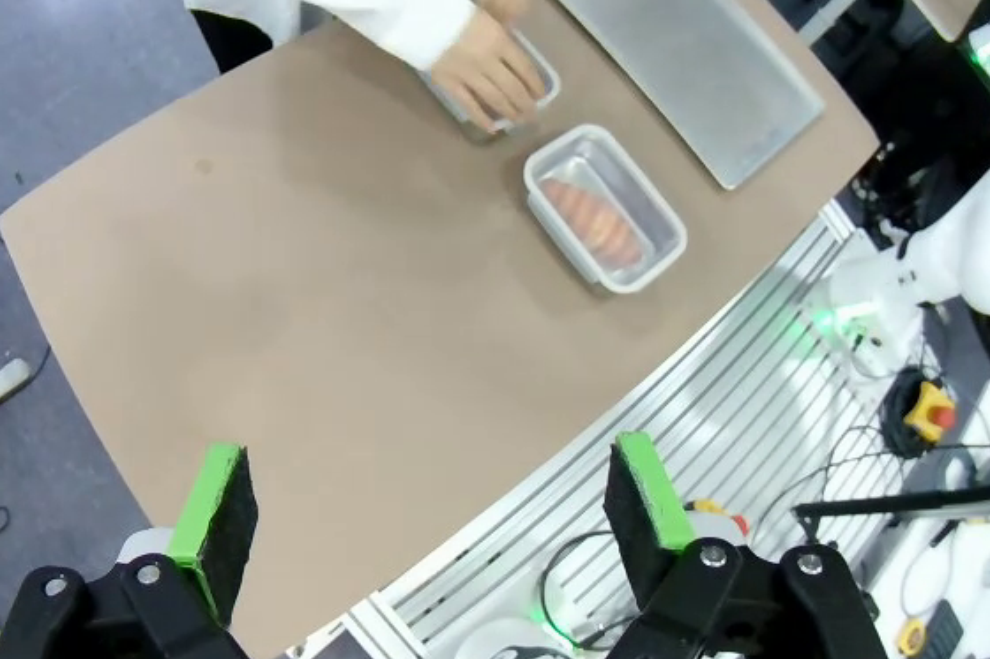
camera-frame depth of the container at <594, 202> It's roughly 74.3 centimeters from the lens.
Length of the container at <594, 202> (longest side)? Best guess, 19.5 centimeters.
